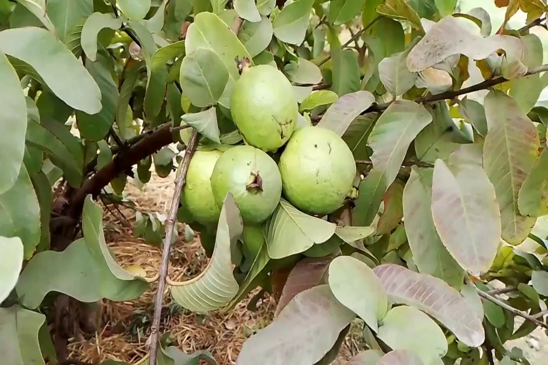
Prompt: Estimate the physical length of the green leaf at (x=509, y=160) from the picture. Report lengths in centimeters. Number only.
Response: 12.7

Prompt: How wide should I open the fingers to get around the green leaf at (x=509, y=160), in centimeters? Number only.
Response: 4.4

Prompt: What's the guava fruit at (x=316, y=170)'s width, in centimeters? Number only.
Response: 6.8

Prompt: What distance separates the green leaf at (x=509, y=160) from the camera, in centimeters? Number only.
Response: 60.8

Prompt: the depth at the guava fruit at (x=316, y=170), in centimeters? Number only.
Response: 55.3

